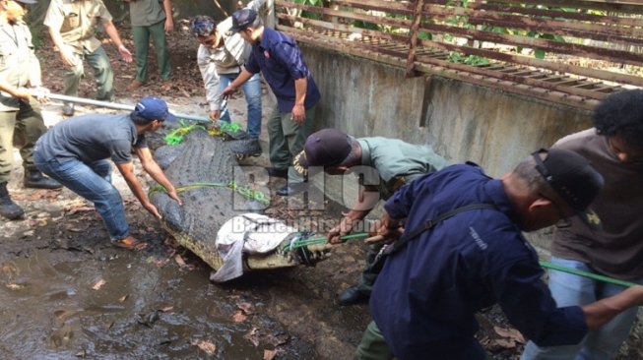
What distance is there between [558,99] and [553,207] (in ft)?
6.93

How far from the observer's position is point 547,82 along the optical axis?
356 centimetres

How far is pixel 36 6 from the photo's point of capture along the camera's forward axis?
10.9m

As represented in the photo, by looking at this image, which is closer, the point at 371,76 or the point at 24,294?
the point at 24,294

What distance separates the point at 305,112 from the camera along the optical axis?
5.43m

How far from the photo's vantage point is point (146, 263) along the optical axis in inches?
172

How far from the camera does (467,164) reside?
2.10 m

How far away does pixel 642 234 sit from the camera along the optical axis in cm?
238

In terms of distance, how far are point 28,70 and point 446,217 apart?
511 centimetres

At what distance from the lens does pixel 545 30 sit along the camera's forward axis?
139 inches

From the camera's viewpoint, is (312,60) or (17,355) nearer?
(17,355)

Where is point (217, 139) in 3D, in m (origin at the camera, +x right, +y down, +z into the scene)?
(-1.37, -0.53, 5.97)

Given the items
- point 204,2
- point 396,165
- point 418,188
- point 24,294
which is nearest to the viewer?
point 418,188

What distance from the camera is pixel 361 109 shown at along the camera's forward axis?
5.28 m

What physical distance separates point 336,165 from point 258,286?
5.11 feet

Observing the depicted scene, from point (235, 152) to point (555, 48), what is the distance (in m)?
3.99

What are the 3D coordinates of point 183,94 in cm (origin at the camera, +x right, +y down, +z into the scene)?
(-258, -160, 855)

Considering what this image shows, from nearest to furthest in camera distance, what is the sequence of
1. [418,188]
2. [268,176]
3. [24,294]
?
1. [418,188]
2. [24,294]
3. [268,176]

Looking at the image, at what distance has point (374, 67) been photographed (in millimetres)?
4945

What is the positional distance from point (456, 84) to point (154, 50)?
8.72 m

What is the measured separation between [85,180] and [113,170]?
1834 mm

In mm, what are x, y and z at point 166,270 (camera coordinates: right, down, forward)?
(-1452, 846, 4281)

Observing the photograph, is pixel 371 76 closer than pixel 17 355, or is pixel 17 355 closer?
pixel 17 355
